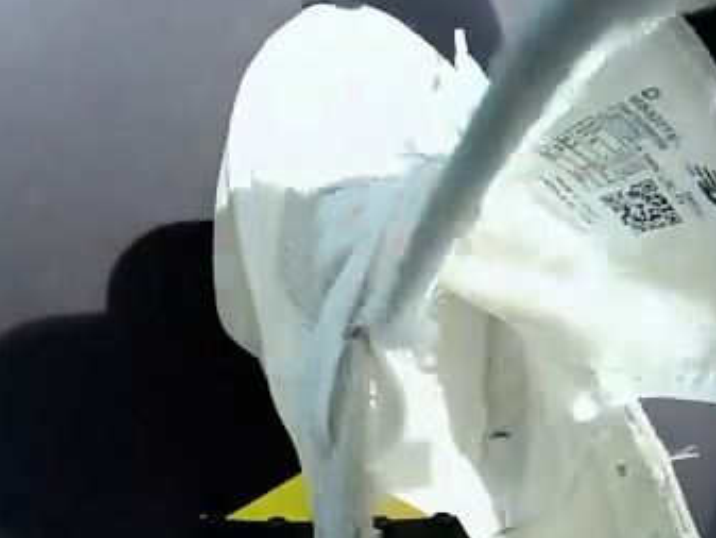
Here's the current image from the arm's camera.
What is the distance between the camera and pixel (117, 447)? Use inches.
about 5.5 in

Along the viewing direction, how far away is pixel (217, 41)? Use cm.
about 18.7 cm

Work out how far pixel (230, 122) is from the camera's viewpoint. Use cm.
about 17.7 cm

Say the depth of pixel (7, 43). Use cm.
about 16.4 cm

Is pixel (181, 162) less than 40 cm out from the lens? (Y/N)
Y

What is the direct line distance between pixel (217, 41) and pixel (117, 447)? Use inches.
about 7.2 in

